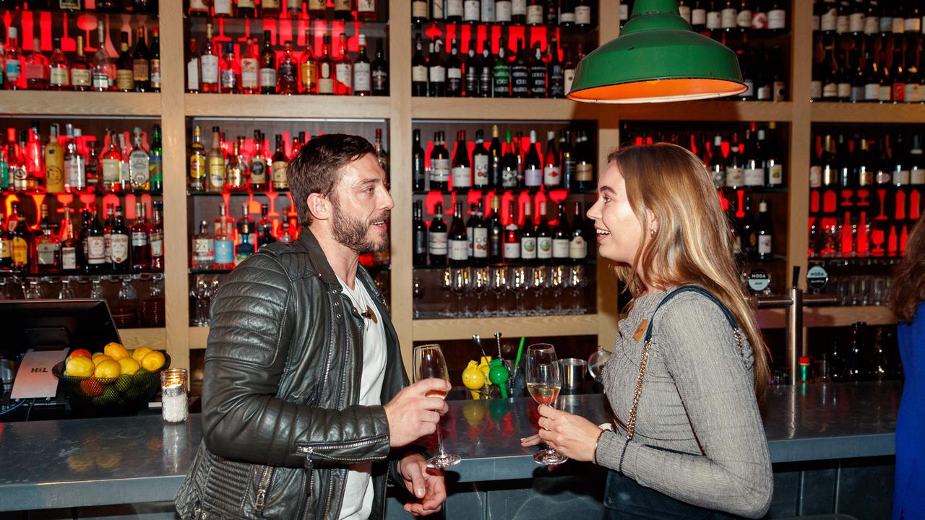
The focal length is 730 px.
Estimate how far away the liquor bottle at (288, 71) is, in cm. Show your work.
Edge pixels: (287, 41), (287, 94)
Actual span: about 27.1 cm
Span in pixels = 94 - 41 = 53 px
Depth = focal length * actual span / span in pixels = 730 * 27.1 / 53 = 373.3 cm
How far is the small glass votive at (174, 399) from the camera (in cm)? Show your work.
Edge pixels: (174, 367), (175, 423)
Actual span: about 15.1 cm
Span in pixels = sqrt((175 - 174)^2 + (423 - 367)^2) = 56 px
Depth = focal length * actual span / span in pixels = 730 * 15.1 / 56 = 196.8 cm
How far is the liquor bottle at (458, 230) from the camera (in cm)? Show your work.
Edge pixels: (458, 202), (457, 266)
Actual span: about 33.5 cm
Span in pixels = sqrt((458 - 457)^2 + (266 - 202)^2) = 64 px
Depth = focal length * actual span / span in pixels = 730 * 33.5 / 64 = 382.1 cm
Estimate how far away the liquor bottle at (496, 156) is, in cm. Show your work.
Edge pixels: (495, 124), (495, 188)
Actual span: about 35.2 cm
Span in pixels = 188 - 124 = 64 px
Depth = focal length * actual span / span in pixels = 730 * 35.2 / 64 = 401.5 cm
